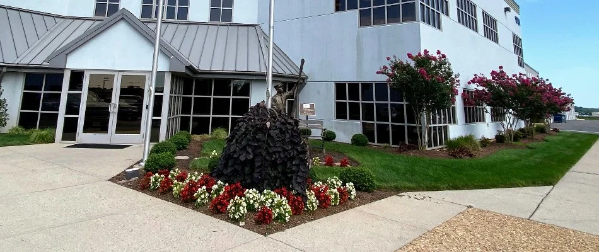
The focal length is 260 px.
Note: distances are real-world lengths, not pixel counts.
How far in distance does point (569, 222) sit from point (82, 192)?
8.75 metres

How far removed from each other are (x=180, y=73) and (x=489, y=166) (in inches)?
485

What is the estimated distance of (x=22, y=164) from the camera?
6.98 m

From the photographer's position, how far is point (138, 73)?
1097cm

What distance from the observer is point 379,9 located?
1291 centimetres

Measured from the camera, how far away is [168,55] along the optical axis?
11031 mm

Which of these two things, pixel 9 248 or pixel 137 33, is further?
pixel 137 33

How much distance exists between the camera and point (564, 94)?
18.6 meters

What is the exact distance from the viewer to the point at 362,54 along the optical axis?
1325 centimetres

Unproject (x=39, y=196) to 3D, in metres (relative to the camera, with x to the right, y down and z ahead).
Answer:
(-4.62, 1.26, 4.69)

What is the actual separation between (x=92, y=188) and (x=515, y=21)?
31.8 metres

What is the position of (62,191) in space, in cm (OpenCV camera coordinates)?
(-450, 125, 501)

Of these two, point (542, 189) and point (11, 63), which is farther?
point (11, 63)

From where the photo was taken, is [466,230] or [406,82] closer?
[466,230]

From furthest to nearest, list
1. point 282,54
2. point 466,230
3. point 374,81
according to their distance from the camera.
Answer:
point 282,54 → point 374,81 → point 466,230

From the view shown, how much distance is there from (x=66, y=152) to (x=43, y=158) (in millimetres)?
996

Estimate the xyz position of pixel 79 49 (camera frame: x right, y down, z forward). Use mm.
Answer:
(-9026, -3138, 10820)

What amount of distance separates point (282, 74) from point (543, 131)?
2387cm

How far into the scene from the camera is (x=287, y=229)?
12.5 feet

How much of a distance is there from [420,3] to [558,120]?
56537 mm

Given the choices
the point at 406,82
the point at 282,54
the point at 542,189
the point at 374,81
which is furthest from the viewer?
the point at 282,54

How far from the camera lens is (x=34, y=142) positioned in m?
10.3

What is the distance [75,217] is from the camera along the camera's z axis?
154 inches
